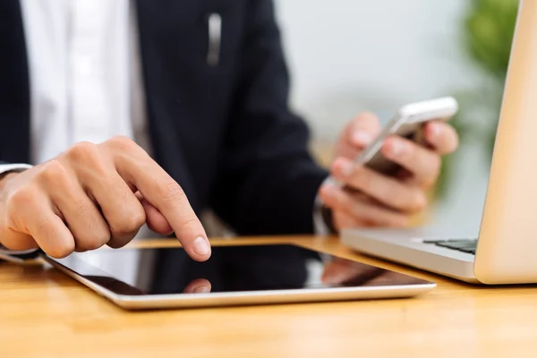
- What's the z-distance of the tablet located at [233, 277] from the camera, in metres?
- It's about 0.736m away.
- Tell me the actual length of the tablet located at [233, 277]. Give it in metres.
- That's around 0.263m.
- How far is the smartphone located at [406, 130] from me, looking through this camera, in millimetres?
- The depth is 1004mm.
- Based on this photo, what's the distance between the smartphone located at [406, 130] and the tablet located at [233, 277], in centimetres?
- Straight line: 32.8cm.
